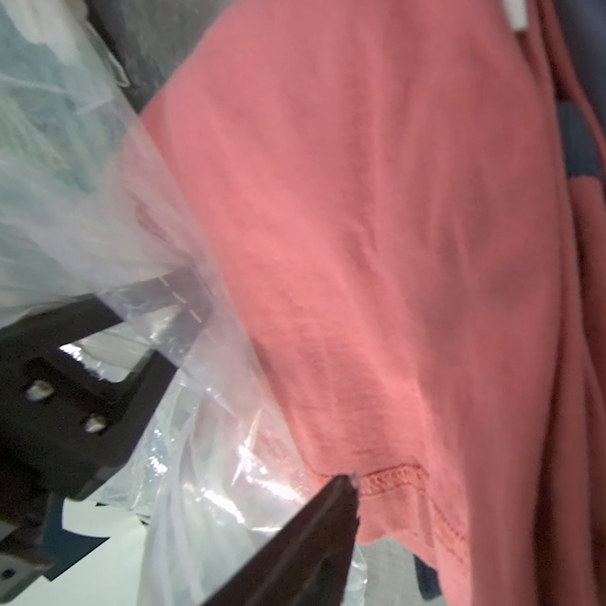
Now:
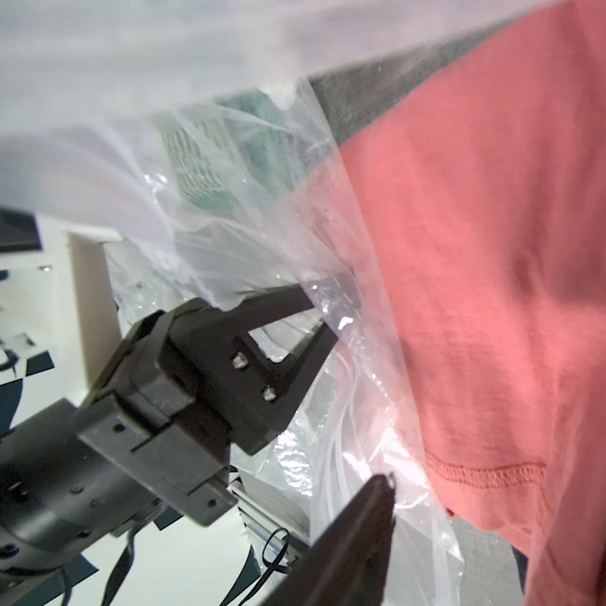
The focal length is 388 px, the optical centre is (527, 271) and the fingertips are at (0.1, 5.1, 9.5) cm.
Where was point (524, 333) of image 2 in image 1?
[374, 320]
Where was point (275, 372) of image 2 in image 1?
[110, 396]
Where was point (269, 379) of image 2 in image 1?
[96, 406]
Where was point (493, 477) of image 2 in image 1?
[366, 483]
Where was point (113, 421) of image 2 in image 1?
out of view
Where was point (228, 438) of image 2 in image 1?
[36, 487]
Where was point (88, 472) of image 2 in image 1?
out of view
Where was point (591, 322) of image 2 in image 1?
[432, 301]
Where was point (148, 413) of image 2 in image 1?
out of view
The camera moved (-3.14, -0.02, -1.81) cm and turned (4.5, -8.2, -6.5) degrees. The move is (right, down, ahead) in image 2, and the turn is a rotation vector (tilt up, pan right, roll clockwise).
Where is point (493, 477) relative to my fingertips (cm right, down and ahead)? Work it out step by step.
In image 1: (366, 483)
Lens distortion: small
Corrected for the turn = (366, 483) rotated by (-4.5, 8.2, 6.5) degrees = (398, 495)
Parallax in x = 398 - 493 = -95 px
Pixels from centre = 398 - 527 = -129 px
Depth = (focal length × move right - pixels from centre × move ahead) / parallax = (388 × (-3.14) - (-129) × (-1.81)) / (-95) = (-1218.32 - 233.49) / (-95) = -1451.81 / (-95) = 15.3 cm
Right of the camera ≈ -1.3 cm
Down from the camera ≈ 7.6 cm
From the fingertips = (right, down, depth) - fingertips = (-1.3, 7.6, 15.3) - (0.1, 5.1, 9.5) = (-1.4, 2.5, 5.8) cm
Would closing now pinch that exact spot? no
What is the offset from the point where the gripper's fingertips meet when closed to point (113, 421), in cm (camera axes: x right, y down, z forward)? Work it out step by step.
In image 1: out of view, so can't triangulate
Estimated depth ≈ 13.1 cm
Right of the camera ≈ -14.1 cm
Down from the camera ≈ 4.8 cm
From the fingertips = (right, down, depth) - fingertips = (-14.1, 4.8, 13.1) - (0.1, 5.1, 9.5) = (-14.2, -0.3, 3.6) cm
Would closing now pinch that exact spot? no
